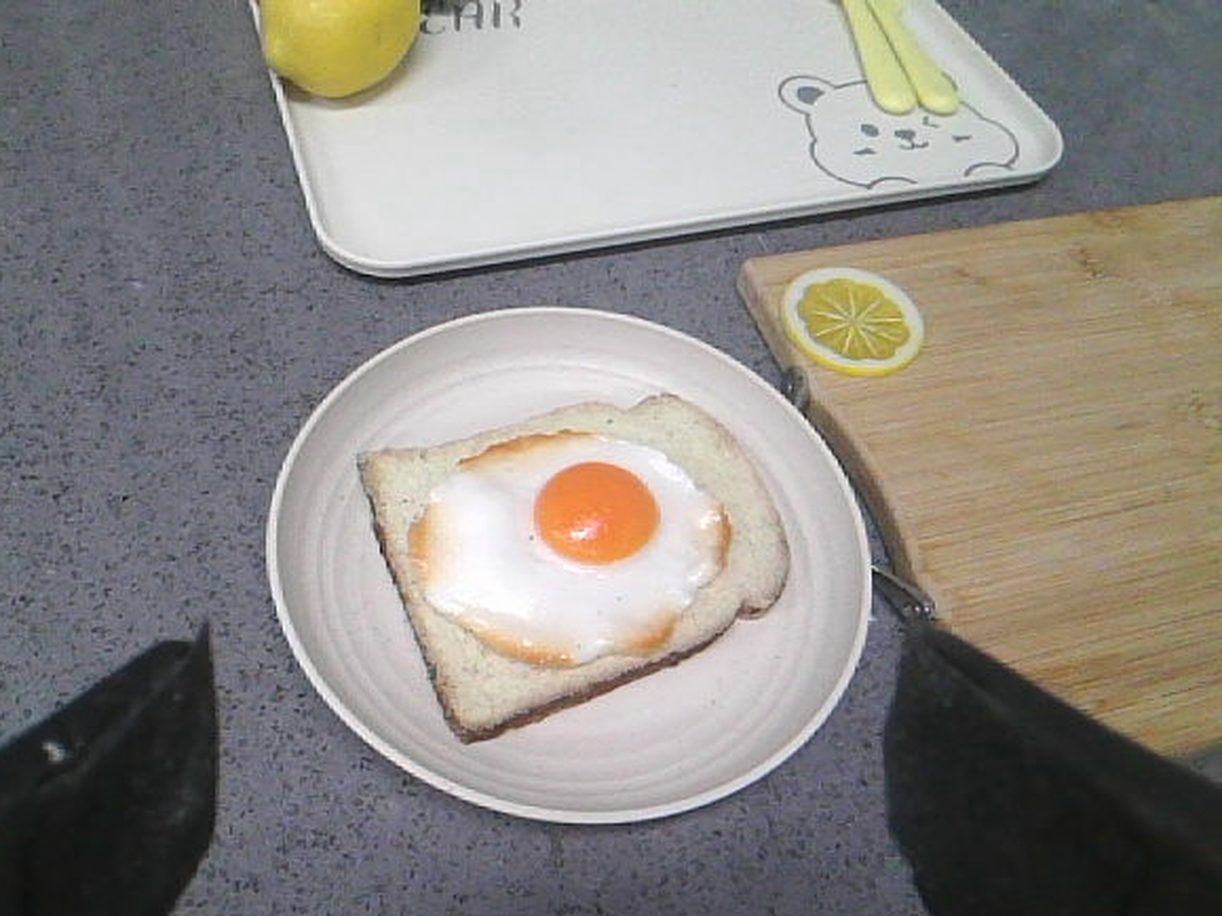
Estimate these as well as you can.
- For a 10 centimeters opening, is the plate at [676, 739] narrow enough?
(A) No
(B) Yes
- A
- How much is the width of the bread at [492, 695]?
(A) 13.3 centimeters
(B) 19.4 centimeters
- A
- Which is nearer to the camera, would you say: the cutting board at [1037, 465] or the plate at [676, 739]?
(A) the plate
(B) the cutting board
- A
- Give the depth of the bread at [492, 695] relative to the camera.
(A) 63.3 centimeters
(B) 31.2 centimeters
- B
